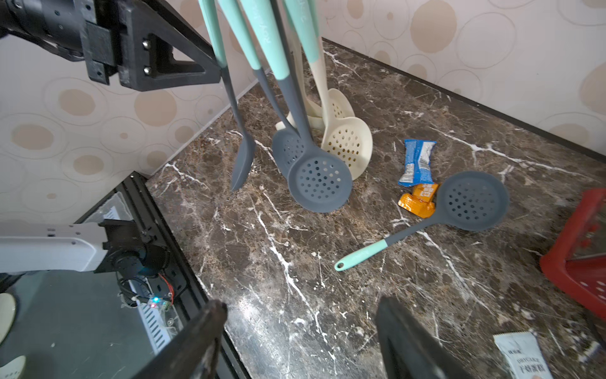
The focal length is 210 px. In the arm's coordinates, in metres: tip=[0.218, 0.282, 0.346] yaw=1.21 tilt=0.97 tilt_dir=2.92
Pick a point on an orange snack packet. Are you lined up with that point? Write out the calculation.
Orange snack packet: pixel (417, 200)
Spot straight below the gripper: (340, 309)
Gap right in the picture ≈ 0.167 m
Gap up in the picture ≈ 0.181 m
Picture right, in the arm's axes = (cos(yaw), sin(yaw)) = (cos(1.21), sin(1.21)) = (0.353, 0.936)
Picture up, in the arm's axes = (-sin(yaw), cos(yaw)) = (-0.936, 0.353)
Move = gap right * picture right + gap up * picture up = 0.167 * (0.353, 0.936) + 0.181 * (-0.936, 0.353) = (-0.110, 0.220) m
Goal = tip + move = (0.218, 0.282) + (-0.110, 0.220) = (0.108, 0.502) m
Length of the move = sqrt((-0.110)^2 + 0.220^2) = 0.246 m
Lined up (within 0.02 m)? 0.246 >= 0.02, so no
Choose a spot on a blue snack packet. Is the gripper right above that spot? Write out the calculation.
Blue snack packet: pixel (416, 162)
Spot straight below the gripper: (340, 309)
Gap right in the picture ≈ 0.177 m
Gap up in the picture ≈ 0.251 m
Picture right, in the arm's axes = (cos(yaw), sin(yaw)) = (cos(1.21), sin(1.21)) = (0.353, 0.936)
Picture up, in the arm's axes = (-sin(yaw), cos(yaw)) = (-0.936, 0.353)
Move = gap right * picture right + gap up * picture up = 0.177 * (0.353, 0.936) + 0.251 * (-0.936, 0.353) = (-0.172, 0.254) m
Goal = tip + move = (0.218, 0.282) + (-0.172, 0.254) = (0.046, 0.536) m
Length of the move = sqrt((-0.172)^2 + 0.254^2) = 0.307 m
Lined up (within 0.02 m)? 0.307 >= 0.02, so no
